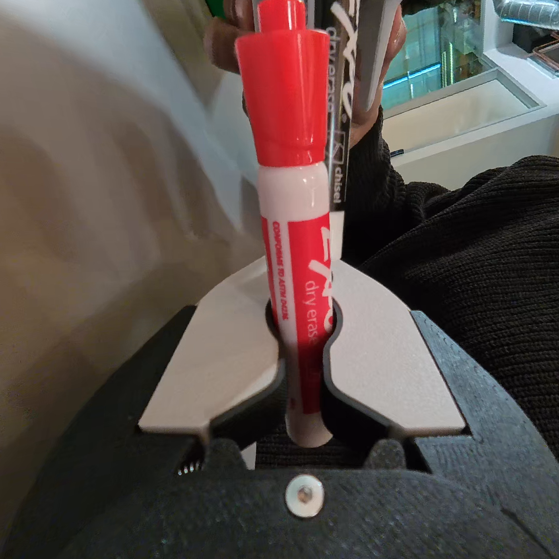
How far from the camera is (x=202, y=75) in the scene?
0.252 m

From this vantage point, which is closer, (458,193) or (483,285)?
(483,285)

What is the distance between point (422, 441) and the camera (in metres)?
0.060

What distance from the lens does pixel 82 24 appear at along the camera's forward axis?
14.9 centimetres

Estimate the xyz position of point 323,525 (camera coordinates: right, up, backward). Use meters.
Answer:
(0.007, -0.036, -0.047)

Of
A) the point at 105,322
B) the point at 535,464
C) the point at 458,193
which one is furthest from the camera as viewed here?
the point at 458,193

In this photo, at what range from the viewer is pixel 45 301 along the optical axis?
0.104 meters

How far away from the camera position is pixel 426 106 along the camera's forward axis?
11.428ft

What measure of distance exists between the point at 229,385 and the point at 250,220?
0.212m

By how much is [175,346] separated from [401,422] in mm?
57

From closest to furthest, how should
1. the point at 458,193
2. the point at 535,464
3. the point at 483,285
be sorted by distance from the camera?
the point at 535,464 → the point at 483,285 → the point at 458,193

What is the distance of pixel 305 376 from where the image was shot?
92 millimetres

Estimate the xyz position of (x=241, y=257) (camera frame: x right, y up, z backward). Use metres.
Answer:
(-0.025, 0.015, -0.238)

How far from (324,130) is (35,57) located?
0.122 meters

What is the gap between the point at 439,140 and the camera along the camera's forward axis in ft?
10.202

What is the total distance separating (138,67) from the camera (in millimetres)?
178

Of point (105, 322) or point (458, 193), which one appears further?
point (458, 193)

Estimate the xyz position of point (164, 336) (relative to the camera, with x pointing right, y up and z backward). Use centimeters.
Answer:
(-2.9, -1.5, -8.9)

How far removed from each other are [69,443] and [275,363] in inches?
1.66

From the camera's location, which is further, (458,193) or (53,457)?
(458,193)

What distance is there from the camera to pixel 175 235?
17.1cm

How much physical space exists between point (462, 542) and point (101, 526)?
2.05 inches

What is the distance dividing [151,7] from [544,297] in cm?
33.9
